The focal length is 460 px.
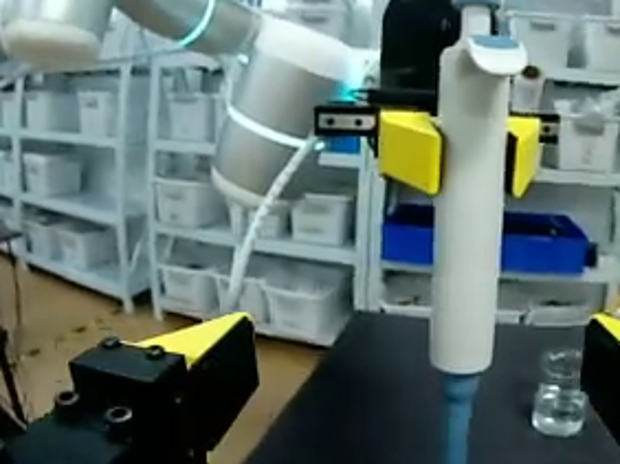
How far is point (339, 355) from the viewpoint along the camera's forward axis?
64.9 cm

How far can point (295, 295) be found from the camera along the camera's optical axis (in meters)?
2.098

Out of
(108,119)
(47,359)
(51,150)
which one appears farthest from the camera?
(51,150)

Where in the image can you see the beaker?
(561, 403)

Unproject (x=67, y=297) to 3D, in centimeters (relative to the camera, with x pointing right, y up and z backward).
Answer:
(-157.0, -46.4, -266.5)

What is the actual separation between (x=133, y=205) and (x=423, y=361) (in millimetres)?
2485

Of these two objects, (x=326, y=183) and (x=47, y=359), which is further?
(x=326, y=183)

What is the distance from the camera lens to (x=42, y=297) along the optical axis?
2.597m

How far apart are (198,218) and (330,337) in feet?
2.830

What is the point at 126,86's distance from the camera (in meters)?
2.285

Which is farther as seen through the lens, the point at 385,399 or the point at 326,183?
the point at 326,183

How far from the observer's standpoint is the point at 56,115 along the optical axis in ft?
8.867

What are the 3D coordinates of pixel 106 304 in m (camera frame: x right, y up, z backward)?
(-1.261, -0.471, -2.642)

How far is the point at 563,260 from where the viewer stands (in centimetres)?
163.5

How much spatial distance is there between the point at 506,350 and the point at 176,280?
1.975 m

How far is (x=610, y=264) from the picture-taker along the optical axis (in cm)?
171.1

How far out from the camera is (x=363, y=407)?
1.697ft

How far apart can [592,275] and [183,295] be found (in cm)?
195.8
